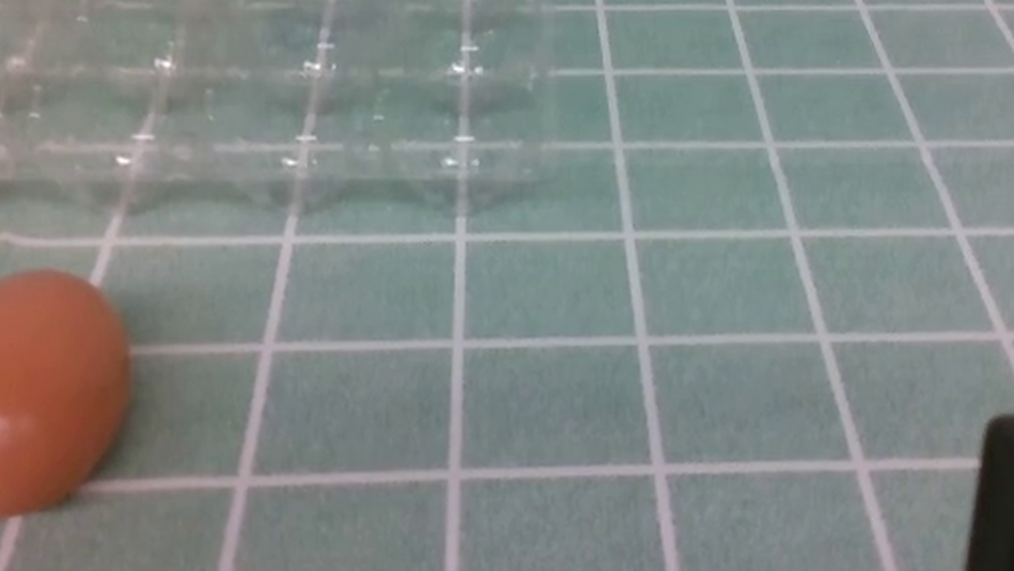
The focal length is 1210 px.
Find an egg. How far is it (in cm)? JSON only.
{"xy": [40, 338], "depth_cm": 27.0}
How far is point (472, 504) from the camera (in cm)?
29.1
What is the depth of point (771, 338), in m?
0.338
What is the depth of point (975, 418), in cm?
32.3
